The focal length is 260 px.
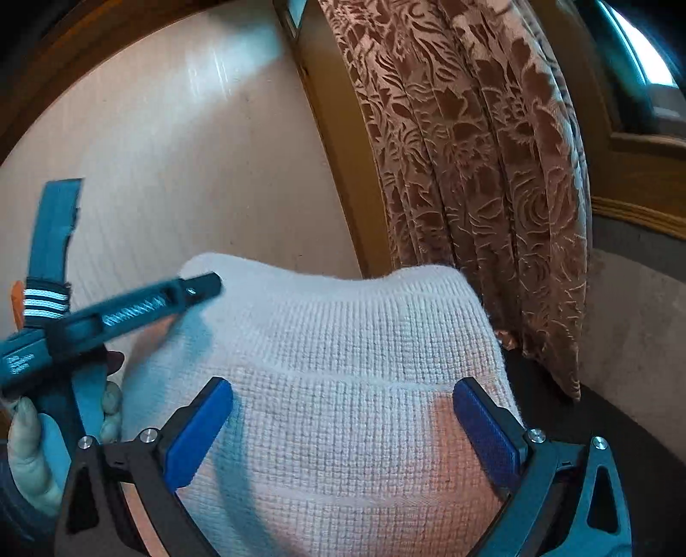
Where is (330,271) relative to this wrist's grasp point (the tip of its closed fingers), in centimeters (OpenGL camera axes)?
(-5.8, 16.0, -119.3)

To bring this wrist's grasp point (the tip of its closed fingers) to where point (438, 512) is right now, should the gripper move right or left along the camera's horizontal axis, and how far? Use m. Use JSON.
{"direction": "right", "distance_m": 0.038}

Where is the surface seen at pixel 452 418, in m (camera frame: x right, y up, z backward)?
(0.050, -0.055, -0.102)

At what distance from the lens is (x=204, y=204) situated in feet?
3.349

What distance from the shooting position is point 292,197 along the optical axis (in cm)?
114.6

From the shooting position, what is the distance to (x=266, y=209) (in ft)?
3.720

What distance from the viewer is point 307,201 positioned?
3.838 ft

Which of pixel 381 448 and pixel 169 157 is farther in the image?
pixel 169 157

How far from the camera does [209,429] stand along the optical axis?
8.2cm

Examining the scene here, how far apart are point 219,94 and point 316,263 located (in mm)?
987

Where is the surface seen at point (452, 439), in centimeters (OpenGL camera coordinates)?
(4.8, -6.2, -9.6)

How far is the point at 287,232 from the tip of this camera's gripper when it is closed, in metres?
1.150

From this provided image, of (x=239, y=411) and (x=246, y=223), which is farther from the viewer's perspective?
(x=246, y=223)

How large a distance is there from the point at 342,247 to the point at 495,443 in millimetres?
1253

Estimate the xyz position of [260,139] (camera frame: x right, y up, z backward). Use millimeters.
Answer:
(-365, 707, -1006)

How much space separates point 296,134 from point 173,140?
0.576 m

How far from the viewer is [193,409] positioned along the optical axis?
0.079m

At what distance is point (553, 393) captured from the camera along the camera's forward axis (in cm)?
33.4

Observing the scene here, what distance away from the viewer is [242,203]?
3.549 feet

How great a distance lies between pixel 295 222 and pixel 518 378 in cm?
108.6

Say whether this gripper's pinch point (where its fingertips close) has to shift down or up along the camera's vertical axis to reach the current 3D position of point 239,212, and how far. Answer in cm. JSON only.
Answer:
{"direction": "up", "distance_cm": 41.4}

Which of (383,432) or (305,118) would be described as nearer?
(383,432)

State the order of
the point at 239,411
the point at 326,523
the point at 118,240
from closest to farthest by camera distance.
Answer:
the point at 326,523
the point at 239,411
the point at 118,240

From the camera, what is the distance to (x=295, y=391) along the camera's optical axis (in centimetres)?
11.2

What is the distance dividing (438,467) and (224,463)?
0.092m

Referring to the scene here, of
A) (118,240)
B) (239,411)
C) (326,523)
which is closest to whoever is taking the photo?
(326,523)
